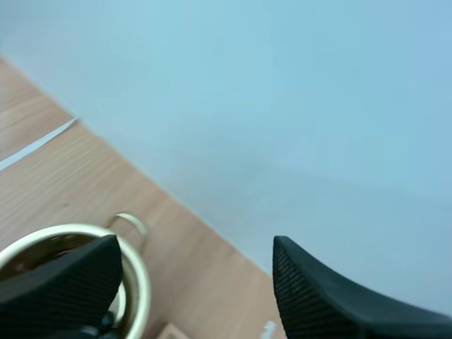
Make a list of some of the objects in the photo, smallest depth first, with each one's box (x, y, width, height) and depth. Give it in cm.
- white plastic piece: [109, 282, 17, 44], 29.7 cm
- beige metal pot: [0, 213, 151, 126], 29.9 cm
- white plastic piece: [0, 118, 78, 53], 40.3 cm

